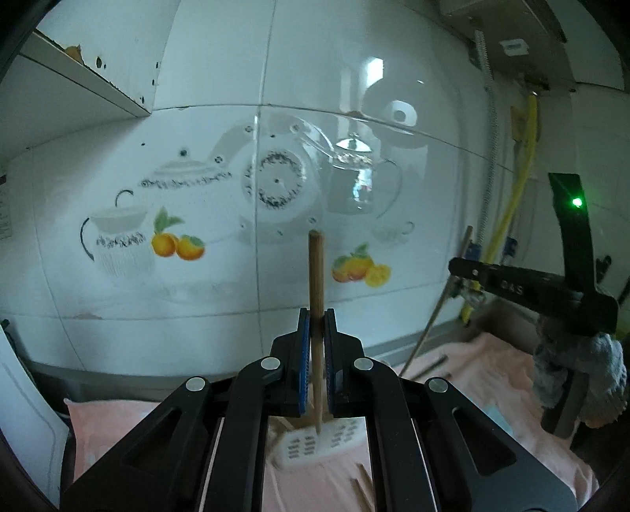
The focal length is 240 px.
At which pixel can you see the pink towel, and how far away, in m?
[465,378], 0.432 m

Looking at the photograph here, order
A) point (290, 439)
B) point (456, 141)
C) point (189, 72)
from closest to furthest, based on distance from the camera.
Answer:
1. point (189, 72)
2. point (290, 439)
3. point (456, 141)

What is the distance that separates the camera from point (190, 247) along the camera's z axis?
9.88 inches

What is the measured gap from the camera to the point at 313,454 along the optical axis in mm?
260

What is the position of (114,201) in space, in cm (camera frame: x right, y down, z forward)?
(-22.9, -6.1, 19.8)

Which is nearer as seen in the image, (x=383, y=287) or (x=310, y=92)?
(x=310, y=92)

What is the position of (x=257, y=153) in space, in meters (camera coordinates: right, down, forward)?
(-0.066, -0.111, 0.245)

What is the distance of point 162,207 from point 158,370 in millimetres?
247

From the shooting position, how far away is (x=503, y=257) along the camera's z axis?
1.442 ft

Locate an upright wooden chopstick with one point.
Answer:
(316, 276)

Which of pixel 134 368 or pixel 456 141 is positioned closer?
pixel 134 368

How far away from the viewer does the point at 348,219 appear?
0.31m

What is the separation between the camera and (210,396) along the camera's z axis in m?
0.07

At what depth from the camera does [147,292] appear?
0.805ft

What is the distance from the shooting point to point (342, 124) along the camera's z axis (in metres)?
0.27

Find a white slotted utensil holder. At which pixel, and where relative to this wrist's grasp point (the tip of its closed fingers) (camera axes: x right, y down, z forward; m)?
[311,447], offset (-0.008, 0.223, 0.119)

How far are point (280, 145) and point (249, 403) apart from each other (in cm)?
25.3

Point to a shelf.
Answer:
(79, 79)

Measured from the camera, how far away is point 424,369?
1.450 ft

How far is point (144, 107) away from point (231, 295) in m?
0.24

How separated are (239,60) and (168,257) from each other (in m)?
0.24
